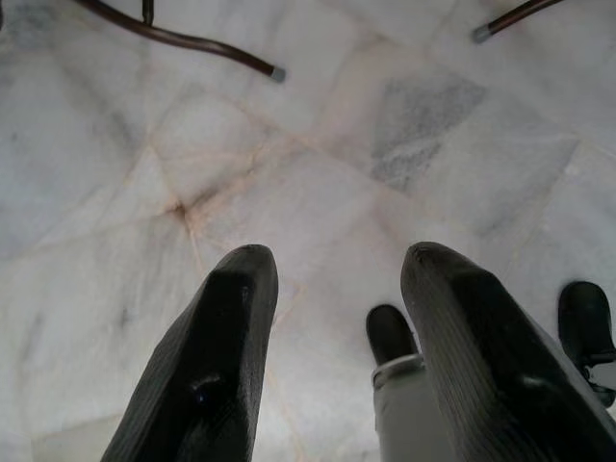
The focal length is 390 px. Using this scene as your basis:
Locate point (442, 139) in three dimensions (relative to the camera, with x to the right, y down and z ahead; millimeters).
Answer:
(240, -167, 710)

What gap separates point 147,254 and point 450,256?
720mm

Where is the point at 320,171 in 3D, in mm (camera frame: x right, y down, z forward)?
(18, -108, 719)

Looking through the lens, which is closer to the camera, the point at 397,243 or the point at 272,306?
the point at 272,306

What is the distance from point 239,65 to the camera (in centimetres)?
76.4

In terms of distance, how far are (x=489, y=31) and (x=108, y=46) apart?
77.2 centimetres

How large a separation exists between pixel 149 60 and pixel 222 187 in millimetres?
329

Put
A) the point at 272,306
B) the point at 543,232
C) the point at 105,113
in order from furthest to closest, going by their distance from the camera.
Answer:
the point at 105,113 > the point at 543,232 > the point at 272,306

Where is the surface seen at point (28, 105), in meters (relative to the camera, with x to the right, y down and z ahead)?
(-0.608, -0.272, 0.843)

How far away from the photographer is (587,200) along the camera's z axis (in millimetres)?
675

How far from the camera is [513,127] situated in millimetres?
705

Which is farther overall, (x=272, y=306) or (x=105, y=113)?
(x=105, y=113)

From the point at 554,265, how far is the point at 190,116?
0.714 m

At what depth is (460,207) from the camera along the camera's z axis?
0.690 metres

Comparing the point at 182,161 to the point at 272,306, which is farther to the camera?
the point at 182,161

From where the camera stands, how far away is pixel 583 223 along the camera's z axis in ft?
2.196

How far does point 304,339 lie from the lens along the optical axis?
2.232ft

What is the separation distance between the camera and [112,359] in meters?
0.706

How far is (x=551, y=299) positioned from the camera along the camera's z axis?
65.6 centimetres

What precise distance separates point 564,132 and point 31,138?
105.3cm

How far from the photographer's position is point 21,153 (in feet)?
2.686

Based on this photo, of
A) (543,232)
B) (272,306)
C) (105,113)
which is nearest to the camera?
(272,306)

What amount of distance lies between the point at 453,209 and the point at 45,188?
79.2 centimetres
